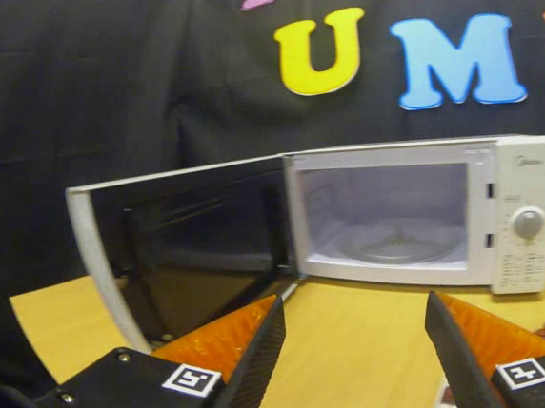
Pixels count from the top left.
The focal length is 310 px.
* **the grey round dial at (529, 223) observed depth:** 25.3 cm
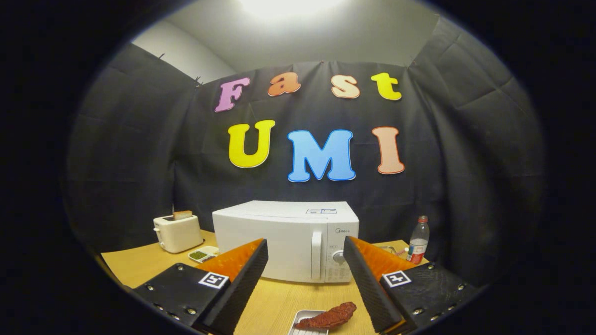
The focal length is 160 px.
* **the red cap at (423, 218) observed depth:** 32.6 cm
